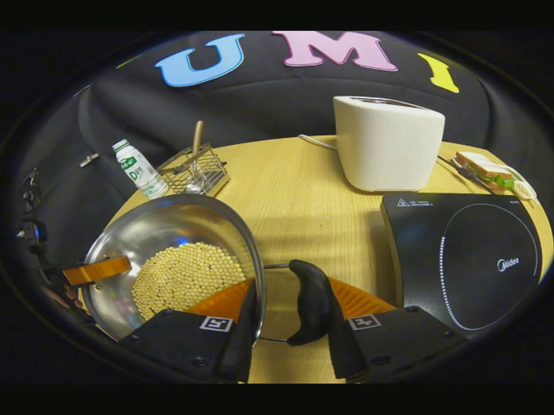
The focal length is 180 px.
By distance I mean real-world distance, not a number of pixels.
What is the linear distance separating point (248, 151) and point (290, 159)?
0.162m

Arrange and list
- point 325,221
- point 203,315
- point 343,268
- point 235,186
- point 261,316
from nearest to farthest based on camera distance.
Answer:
point 203,315
point 261,316
point 343,268
point 325,221
point 235,186

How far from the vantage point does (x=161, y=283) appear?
17.3 centimetres

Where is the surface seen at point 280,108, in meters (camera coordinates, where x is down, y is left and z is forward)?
(-0.402, -0.004, 0.515)

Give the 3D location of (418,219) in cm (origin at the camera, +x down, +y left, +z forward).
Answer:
(1.0, -14.5, 13.4)

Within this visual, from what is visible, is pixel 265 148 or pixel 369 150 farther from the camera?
pixel 265 148

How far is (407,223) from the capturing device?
0.135 m

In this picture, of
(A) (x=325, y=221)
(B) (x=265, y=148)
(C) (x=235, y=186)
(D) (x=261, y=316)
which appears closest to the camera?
(D) (x=261, y=316)

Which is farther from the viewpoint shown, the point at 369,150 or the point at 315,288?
the point at 369,150

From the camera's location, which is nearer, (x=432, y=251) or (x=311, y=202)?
(x=432, y=251)

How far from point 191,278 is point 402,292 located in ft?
0.735

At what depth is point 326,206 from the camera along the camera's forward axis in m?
0.243

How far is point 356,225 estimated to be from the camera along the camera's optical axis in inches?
8.09

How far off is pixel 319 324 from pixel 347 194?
0.220 m

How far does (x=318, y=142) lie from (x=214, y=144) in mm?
463

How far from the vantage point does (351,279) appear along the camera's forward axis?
154mm

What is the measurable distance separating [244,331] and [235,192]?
0.290 metres

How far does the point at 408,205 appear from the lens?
0.500 feet

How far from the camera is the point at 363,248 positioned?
17.9 centimetres

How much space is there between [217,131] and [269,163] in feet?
1.338

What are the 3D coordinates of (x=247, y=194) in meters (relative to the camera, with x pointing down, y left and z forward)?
(-0.027, 0.054, 0.313)

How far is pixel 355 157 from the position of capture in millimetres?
208

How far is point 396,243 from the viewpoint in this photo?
0.406 feet
